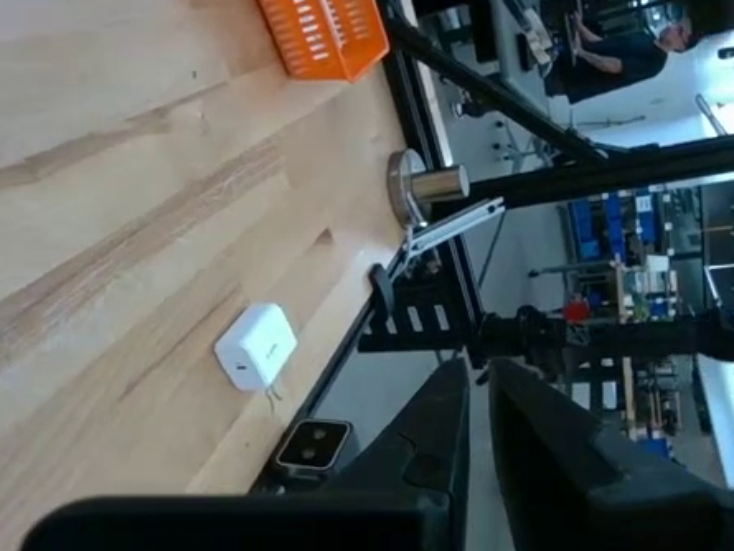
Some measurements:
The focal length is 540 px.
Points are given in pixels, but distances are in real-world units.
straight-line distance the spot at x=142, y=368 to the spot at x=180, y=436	4.7 cm
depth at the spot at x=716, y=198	372.3 cm
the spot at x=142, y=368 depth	29.7 cm
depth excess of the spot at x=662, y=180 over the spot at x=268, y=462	21.8 cm
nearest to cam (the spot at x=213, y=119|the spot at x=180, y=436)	the spot at x=180, y=436
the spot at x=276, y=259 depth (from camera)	41.6 cm
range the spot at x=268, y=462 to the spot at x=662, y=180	52.7 cm
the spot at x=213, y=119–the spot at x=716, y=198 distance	434.1 cm
